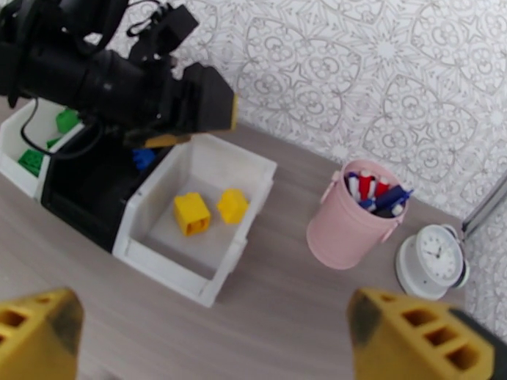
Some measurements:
> Say the pink cup is blown leftward. Does it drift toward the edge or the middle of the image?
The middle
> Which piece, left or right, would the pink cup land in if the picture were sliced top to bottom at a point between the yellow lego @ (191, 213) and the pink cup?
Right
